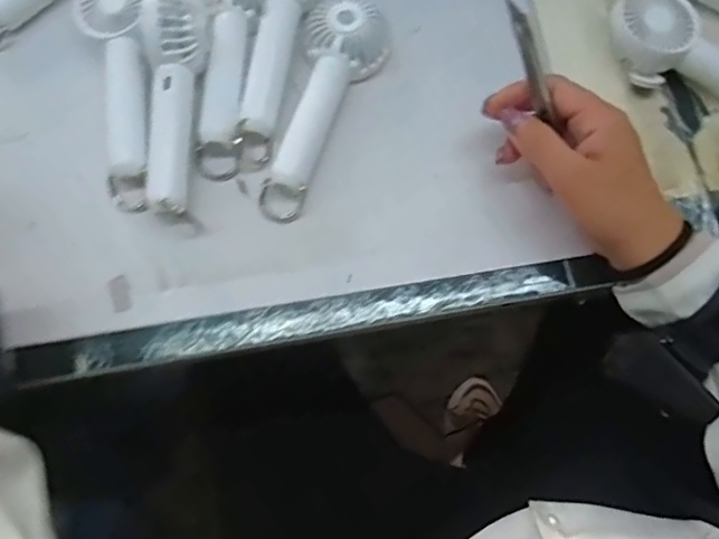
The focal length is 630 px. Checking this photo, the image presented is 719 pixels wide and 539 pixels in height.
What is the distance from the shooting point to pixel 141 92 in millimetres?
414

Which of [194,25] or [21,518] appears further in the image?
[194,25]

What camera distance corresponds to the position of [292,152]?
1.333 ft

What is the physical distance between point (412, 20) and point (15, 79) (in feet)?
0.919

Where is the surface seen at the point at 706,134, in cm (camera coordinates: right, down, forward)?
(24.1, -9.4, 42.9)

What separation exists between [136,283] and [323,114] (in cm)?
16.4

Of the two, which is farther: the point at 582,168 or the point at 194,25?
the point at 194,25

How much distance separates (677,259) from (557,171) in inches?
3.31

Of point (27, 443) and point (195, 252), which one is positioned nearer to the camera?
point (27, 443)

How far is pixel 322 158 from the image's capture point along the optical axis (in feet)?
1.404

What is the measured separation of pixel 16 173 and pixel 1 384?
0.146m

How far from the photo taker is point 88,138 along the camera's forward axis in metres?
0.432

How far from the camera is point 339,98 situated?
0.428m

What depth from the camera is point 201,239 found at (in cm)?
41.3

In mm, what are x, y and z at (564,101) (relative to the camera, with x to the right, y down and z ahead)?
(121, -99, 367)

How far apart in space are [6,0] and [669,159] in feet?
1.537

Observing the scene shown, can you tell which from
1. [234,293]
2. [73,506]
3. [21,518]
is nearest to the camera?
[21,518]

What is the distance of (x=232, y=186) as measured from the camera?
420 millimetres

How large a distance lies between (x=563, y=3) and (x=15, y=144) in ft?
1.285

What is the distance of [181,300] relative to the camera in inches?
15.74

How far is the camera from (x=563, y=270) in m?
0.405

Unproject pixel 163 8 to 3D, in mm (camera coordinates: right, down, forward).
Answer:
(-120, -161, 392)

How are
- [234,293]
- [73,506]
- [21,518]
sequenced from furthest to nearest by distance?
[73,506] > [234,293] > [21,518]
